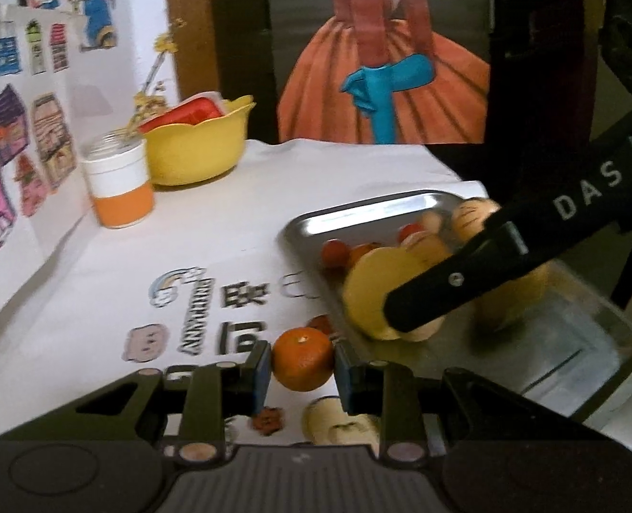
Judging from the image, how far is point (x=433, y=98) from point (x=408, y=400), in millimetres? About 934mm apart.
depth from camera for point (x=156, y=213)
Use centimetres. About 41.3cm from the camera.
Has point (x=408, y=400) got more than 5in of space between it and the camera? No
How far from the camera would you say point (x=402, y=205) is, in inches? That's 14.7in.
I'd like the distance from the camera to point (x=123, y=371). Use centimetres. 20.3cm from the camera.
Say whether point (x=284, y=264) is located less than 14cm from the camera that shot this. No
